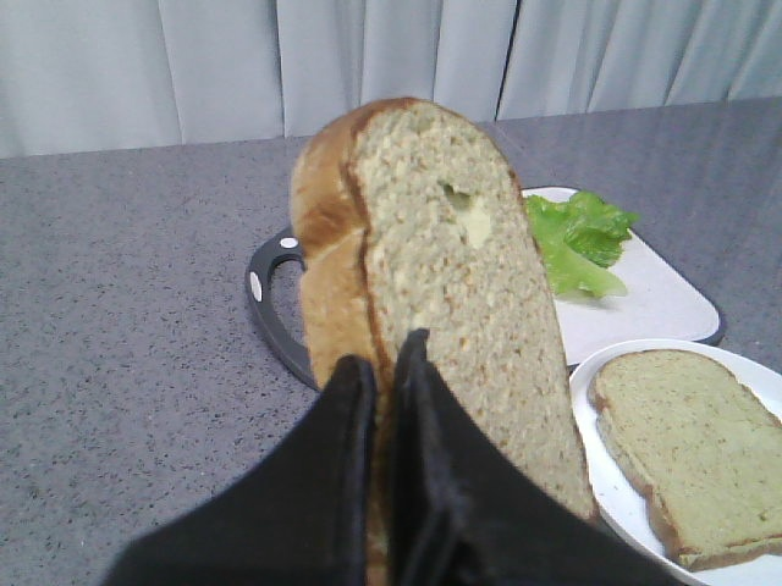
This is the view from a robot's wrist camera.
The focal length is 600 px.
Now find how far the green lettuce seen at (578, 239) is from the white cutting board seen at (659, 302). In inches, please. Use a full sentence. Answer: The distance of the white cutting board seen at (659, 302) from the green lettuce seen at (578, 239) is about 3.3 inches.
